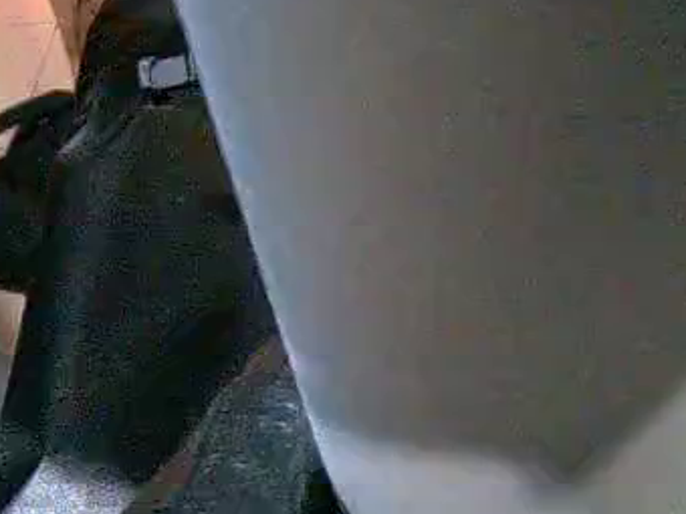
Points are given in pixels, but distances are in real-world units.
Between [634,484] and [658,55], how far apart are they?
0.039 m

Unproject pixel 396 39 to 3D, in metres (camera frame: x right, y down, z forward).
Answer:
(0.003, -0.011, 0.040)

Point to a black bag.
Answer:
[1,192]

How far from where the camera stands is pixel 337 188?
1.86 inches

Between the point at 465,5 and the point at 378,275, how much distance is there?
0.061 ft

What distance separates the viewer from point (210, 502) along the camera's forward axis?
0.225 ft

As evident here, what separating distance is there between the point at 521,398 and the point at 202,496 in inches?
1.21

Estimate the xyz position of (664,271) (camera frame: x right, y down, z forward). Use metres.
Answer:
(0.019, 0.001, 0.046)

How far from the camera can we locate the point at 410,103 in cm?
4.2

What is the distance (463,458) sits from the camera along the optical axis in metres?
0.060

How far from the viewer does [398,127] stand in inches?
1.69

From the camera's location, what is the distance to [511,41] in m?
0.038

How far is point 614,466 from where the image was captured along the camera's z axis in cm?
6.0

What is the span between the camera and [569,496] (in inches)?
2.46
